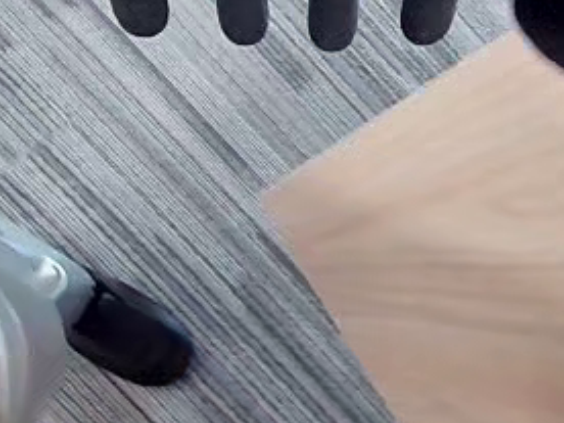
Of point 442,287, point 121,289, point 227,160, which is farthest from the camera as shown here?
point 227,160

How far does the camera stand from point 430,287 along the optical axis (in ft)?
1.30

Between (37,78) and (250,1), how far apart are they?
0.48 meters

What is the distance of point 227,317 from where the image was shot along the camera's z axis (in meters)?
0.61

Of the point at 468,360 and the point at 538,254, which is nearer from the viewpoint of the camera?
the point at 538,254

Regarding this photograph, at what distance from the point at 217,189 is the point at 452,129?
0.37 m

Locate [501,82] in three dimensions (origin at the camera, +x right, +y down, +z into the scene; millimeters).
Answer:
(91, -54, 249)

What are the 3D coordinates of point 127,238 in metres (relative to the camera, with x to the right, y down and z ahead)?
(-0.144, 0.023, 0.594)

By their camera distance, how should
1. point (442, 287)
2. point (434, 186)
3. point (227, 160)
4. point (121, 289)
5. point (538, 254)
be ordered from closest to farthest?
point (538, 254)
point (434, 186)
point (442, 287)
point (121, 289)
point (227, 160)

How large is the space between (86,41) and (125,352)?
300 millimetres

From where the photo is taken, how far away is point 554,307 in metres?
0.30

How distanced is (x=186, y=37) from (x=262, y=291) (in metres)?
0.27

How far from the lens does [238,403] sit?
0.60 m

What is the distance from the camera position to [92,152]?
0.60 meters

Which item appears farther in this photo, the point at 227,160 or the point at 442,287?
the point at 227,160

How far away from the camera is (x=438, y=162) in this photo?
1.037 ft

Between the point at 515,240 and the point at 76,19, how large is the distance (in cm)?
49.0

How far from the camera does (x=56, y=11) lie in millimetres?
605

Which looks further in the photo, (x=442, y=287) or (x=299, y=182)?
(x=299, y=182)

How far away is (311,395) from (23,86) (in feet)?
1.32

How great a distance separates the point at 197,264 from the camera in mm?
609

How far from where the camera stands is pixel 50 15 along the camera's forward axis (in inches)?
23.76

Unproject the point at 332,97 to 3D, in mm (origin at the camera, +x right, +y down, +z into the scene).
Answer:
(56, -129, 680)
